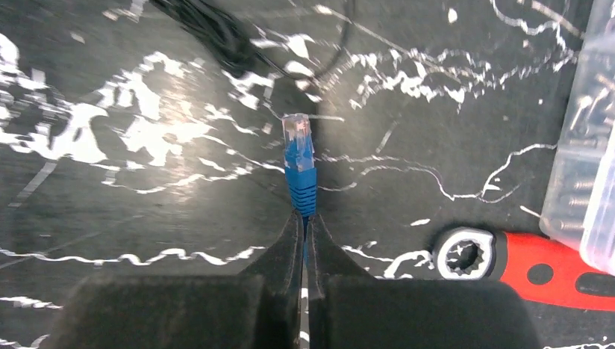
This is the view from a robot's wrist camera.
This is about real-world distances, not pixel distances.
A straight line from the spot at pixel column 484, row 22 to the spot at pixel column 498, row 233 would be 10.5 centimeters long.
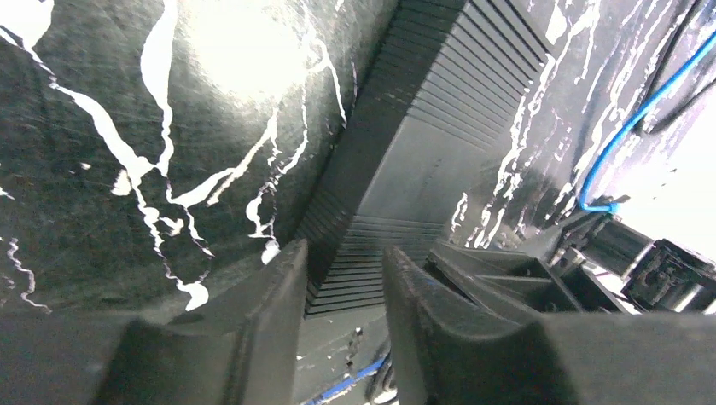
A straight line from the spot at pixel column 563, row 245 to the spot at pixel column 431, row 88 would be 40.0 centimeters long.
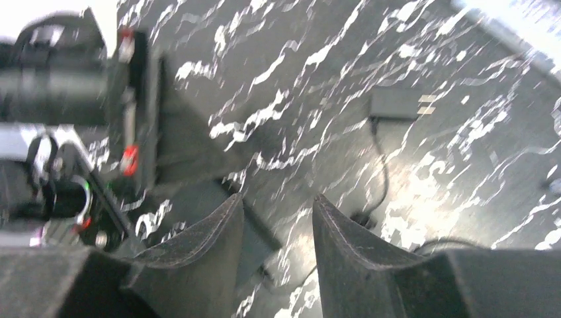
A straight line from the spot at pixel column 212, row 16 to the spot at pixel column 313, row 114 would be 21.2 centimeters long.
